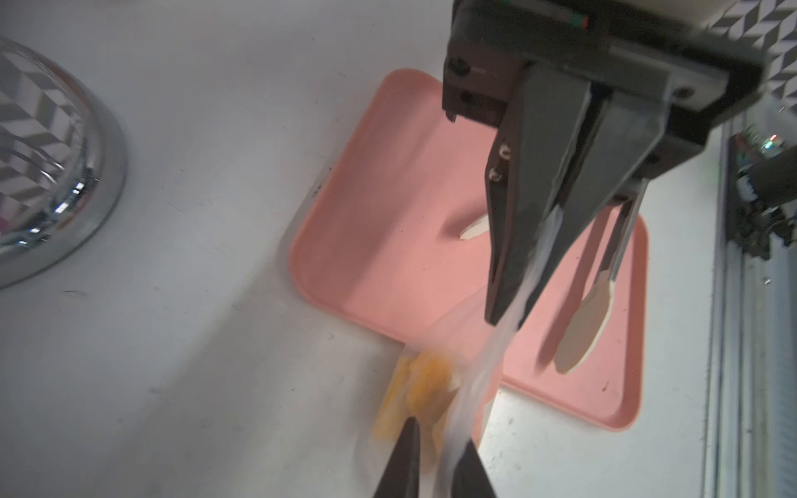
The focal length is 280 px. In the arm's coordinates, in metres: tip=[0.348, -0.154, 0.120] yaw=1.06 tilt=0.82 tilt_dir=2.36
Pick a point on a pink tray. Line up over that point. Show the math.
Pink tray: pixel (383, 263)
Going straight down, the gripper lands at: (376, 390)
Gap right in the image ≈ 0.001 m
Gap up in the image ≈ 0.084 m
Image right, in the arm's axes = (cos(yaw), sin(yaw)) = (cos(1.06), sin(1.06)) = (0.489, 0.872)
Image up, in the arm's axes = (-sin(yaw), cos(yaw)) = (-0.872, 0.489)
Move = gap right × image right + gap up × image up = 0.001 × (0.489, 0.872) + 0.084 × (-0.872, 0.489) = (-0.073, 0.042) m
Target = tip + move = (0.348, -0.154) + (-0.073, 0.042) = (0.275, -0.112) m
Length of the move = √((-0.073)² + 0.042²) = 0.084 m
Already lined up (within 0.02 m)? 0.084 ≥ 0.02, so no
